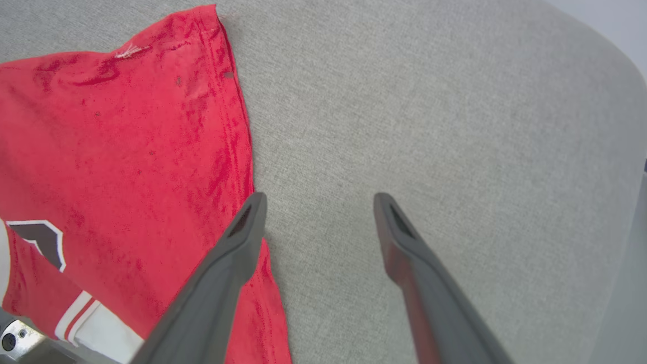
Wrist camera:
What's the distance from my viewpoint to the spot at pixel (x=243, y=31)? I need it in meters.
0.233 metres
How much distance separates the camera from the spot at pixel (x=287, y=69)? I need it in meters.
0.231 metres
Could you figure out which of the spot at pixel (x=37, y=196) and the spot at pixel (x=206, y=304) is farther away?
The spot at pixel (x=37, y=196)
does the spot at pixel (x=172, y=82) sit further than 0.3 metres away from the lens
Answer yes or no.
No
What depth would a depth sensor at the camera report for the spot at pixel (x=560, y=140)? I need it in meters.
0.254 metres
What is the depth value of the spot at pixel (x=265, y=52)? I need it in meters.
0.232 metres
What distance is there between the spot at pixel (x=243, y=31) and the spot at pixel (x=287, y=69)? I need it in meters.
0.051 metres
